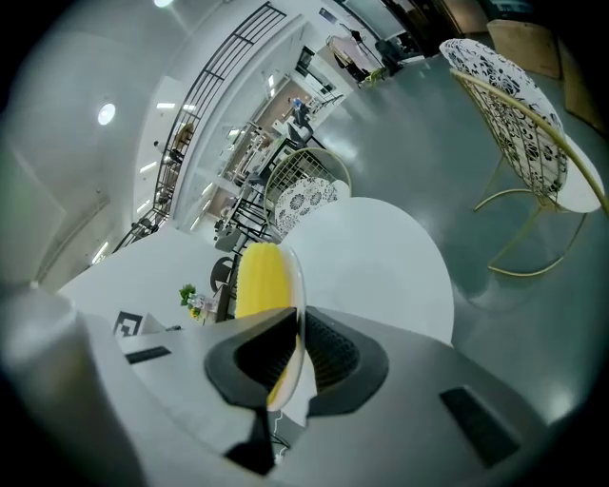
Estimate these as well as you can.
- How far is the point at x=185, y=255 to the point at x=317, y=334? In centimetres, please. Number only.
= 361
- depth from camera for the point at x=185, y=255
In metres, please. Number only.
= 2.57
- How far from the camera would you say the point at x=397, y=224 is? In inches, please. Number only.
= 8
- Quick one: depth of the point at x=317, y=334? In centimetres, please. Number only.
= 9
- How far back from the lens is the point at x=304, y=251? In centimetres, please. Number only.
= 38
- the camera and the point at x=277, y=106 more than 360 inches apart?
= No
